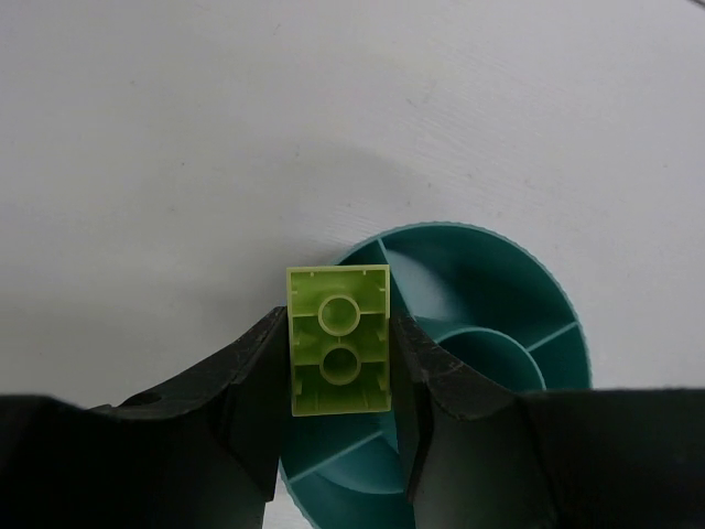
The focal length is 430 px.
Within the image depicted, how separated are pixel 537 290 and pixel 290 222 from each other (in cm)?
14.5

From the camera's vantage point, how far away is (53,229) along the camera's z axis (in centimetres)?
23.2

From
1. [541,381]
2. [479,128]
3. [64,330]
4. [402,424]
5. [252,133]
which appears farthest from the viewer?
[479,128]

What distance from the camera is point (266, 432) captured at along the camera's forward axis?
0.334ft

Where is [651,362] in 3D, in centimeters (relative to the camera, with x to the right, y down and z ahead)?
(22.5, 6.9, 32.4)

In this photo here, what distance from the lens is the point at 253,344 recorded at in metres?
0.107

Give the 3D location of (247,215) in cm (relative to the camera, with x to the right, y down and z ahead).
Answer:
(-6.5, -3.3, 25.8)

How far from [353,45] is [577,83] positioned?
0.174 meters

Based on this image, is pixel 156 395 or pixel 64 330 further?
pixel 64 330

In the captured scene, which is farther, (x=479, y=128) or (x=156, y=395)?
(x=479, y=128)

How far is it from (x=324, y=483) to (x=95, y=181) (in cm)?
20.5

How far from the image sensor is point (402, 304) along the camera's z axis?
17.6cm

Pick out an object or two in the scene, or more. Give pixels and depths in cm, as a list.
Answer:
- lime-green brick [339, 355]: 13.8 cm

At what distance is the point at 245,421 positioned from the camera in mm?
84

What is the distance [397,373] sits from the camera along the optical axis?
10.9cm

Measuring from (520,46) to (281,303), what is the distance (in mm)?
252

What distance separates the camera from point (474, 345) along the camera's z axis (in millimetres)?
183

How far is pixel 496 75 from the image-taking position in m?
0.305
